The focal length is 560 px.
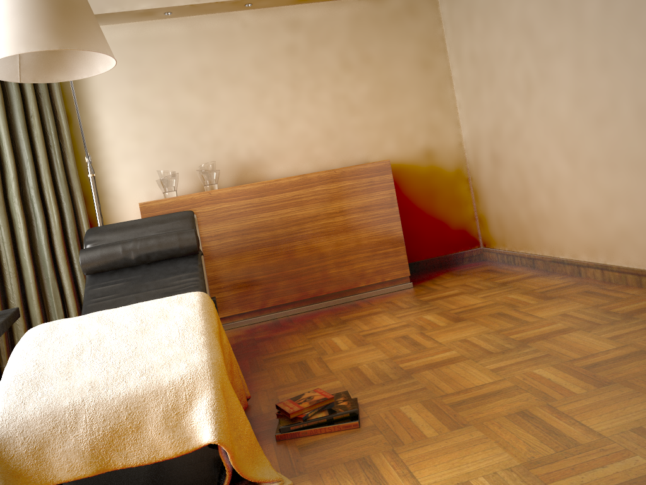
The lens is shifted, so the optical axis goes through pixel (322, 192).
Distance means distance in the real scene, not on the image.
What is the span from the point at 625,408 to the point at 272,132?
2.97 metres

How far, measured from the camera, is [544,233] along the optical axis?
359 centimetres

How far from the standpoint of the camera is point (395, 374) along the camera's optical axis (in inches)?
88.2

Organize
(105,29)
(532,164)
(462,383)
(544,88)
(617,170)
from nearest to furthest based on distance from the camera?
1. (462,383)
2. (617,170)
3. (544,88)
4. (532,164)
5. (105,29)

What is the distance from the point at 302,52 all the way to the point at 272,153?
0.79 metres

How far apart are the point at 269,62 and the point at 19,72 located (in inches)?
84.2

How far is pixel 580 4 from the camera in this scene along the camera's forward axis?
9.58 feet

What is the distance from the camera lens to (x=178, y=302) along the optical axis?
185cm

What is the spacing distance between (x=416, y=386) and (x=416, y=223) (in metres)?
2.32

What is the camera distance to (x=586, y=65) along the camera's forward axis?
2953mm

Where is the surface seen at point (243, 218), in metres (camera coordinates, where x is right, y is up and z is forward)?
(-0.52, -0.17, 3.60)

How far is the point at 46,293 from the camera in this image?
3.36 metres

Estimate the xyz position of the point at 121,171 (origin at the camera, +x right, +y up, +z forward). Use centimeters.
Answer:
(-140, 14, 387)

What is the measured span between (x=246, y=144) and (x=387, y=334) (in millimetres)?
1853

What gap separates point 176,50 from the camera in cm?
397

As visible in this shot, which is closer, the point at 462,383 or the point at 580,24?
the point at 462,383

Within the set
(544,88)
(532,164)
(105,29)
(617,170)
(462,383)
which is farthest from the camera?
(105,29)

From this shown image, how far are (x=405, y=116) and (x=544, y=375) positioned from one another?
8.73ft

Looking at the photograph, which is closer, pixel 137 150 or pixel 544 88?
pixel 544 88

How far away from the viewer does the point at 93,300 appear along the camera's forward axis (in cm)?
260

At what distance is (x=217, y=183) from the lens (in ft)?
12.2

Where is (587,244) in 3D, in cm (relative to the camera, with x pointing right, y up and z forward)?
(152, -30, 320)

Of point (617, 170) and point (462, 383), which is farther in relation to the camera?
point (617, 170)
